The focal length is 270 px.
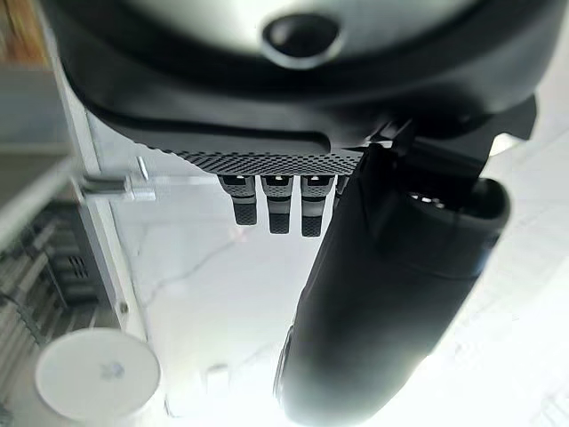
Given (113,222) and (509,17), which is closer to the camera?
(509,17)

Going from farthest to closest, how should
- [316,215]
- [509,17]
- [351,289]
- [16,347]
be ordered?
[16,347] > [316,215] > [351,289] > [509,17]

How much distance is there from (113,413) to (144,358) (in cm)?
8.2

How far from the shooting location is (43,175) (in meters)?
0.296

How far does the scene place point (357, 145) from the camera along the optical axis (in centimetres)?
6.5

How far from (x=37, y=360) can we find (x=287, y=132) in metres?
0.438

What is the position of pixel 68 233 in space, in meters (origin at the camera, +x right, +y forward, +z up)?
(-0.320, 0.375, -0.013)

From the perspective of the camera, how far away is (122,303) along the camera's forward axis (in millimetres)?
512

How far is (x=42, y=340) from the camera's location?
355 millimetres

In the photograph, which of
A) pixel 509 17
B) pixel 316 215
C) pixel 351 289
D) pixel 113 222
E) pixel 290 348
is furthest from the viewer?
pixel 113 222

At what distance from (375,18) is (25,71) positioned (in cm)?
45.9

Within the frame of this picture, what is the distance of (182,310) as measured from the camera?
2.329 feet

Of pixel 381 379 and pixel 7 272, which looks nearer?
pixel 381 379

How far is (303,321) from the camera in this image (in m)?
0.073

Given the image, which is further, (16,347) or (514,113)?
(16,347)

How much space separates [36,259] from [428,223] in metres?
0.502

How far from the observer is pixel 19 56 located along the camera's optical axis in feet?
0.996

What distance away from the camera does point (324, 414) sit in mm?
80

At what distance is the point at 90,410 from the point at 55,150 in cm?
32.6

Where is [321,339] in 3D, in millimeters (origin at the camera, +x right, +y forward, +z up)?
(6, 67, -29)

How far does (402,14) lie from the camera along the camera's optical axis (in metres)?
0.039

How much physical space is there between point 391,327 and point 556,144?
1.009 metres

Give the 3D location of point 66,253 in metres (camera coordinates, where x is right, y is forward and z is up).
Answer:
(-0.333, 0.386, -0.042)
